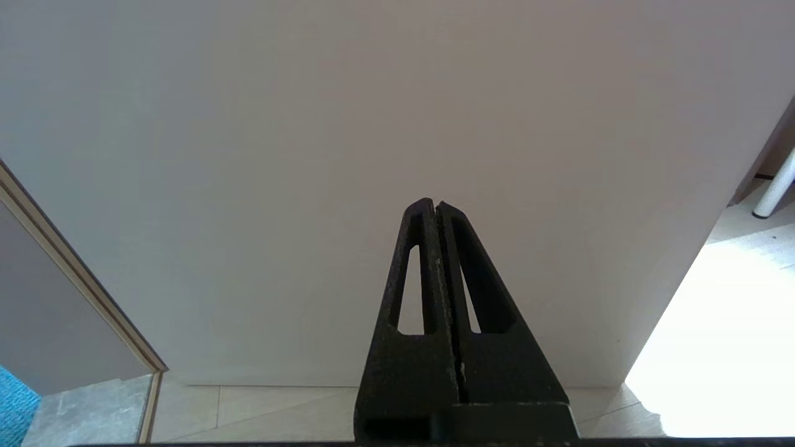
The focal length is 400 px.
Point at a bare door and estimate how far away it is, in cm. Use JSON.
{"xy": [372, 124], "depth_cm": 45.4}
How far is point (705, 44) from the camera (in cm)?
37.9
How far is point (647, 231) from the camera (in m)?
0.536
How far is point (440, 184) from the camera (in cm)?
50.6
